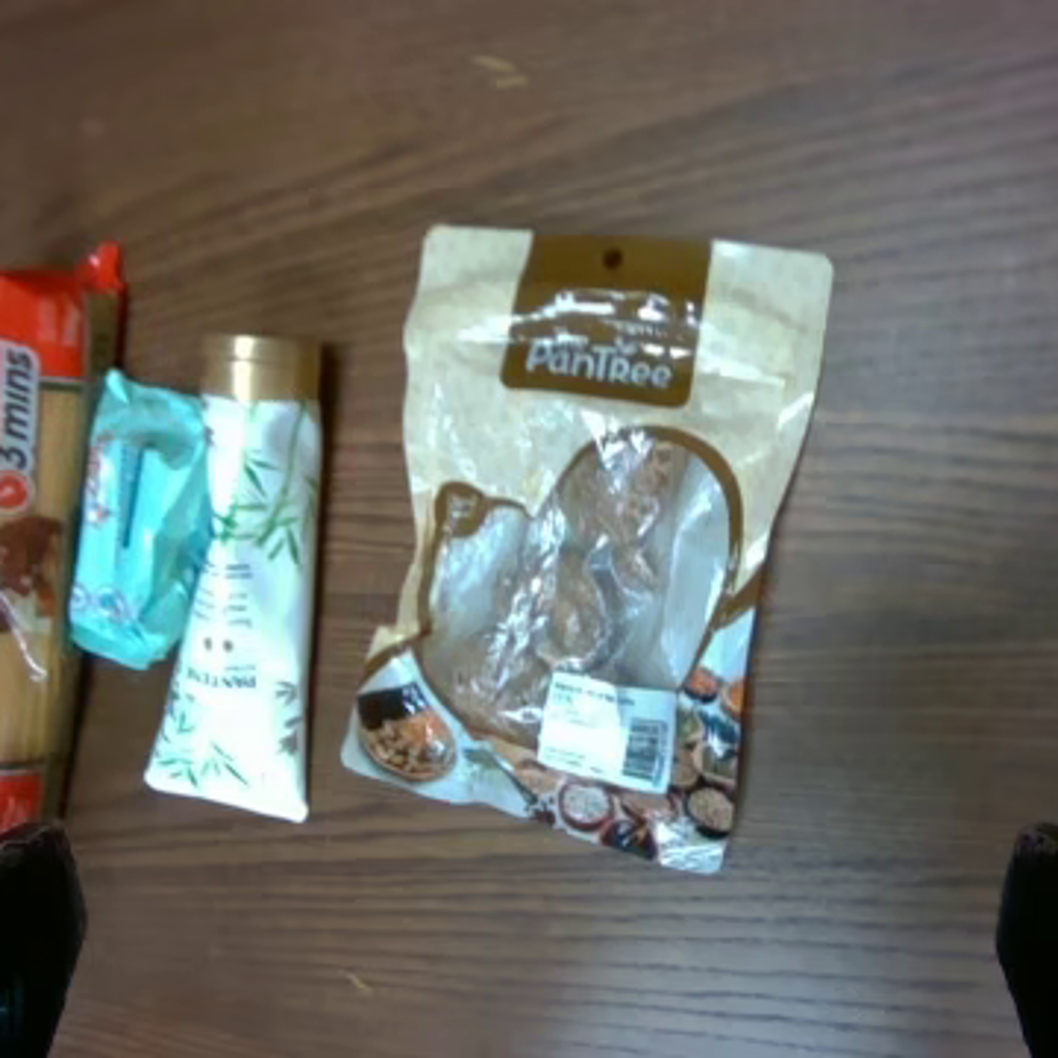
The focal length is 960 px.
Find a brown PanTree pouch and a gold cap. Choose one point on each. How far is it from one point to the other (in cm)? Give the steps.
Brown PanTree pouch: at (612, 354), depth: about 35.1 cm
Gold cap: at (260, 368), depth: about 38.0 cm
Offset in the image plane: about 13.8 cm
Depth offset = 38.0 - 35.1 = 2.9 cm
Straight-line distance = sqrt(offset in the image plane^2 + depth offset^2) = sqrt(13.8^2 + 2.9^2) = 14.1 cm
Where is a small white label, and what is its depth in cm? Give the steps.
Pixel: (606, 736)
Edges: (545, 720), (667, 743)
Apparent span = sqrt((667 - 545)^2 + (743 - 720)^2) = 124 px
Physical span: about 4.5 cm
Distance = focal length * physical span / apparent span = 960 * 4.5 / 124 = 34.8 cm
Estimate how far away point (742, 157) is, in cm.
35.6
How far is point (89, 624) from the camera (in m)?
0.44
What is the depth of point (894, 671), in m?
0.34
